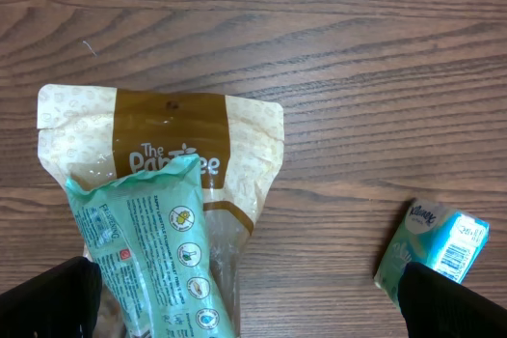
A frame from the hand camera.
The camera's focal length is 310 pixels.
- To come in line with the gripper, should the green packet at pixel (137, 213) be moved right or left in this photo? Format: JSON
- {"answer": "right"}
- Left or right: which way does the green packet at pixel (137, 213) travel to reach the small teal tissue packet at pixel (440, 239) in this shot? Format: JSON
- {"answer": "right"}
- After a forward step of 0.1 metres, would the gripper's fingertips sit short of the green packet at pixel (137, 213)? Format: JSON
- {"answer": false}
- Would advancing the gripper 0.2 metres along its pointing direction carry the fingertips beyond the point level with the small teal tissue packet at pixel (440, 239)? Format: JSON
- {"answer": true}
